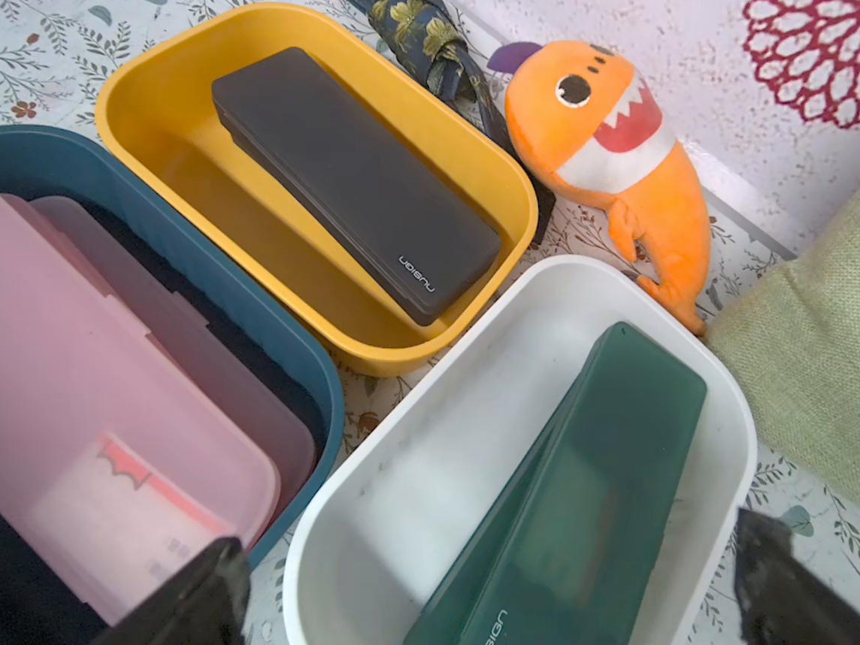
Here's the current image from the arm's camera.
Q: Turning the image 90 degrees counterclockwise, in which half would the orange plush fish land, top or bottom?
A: top
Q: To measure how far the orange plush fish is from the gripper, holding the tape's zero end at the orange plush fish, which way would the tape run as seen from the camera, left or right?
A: left
